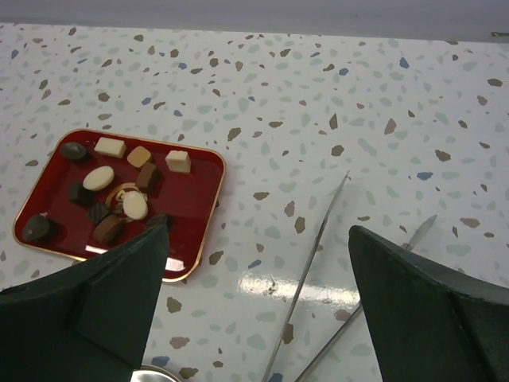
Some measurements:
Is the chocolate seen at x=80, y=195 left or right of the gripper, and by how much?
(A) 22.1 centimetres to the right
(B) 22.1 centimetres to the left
B
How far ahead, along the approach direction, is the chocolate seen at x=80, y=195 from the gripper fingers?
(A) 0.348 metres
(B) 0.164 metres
B
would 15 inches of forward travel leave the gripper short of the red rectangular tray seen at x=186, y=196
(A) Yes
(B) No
B
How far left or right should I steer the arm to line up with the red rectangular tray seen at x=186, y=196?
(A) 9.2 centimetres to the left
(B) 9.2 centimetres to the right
A
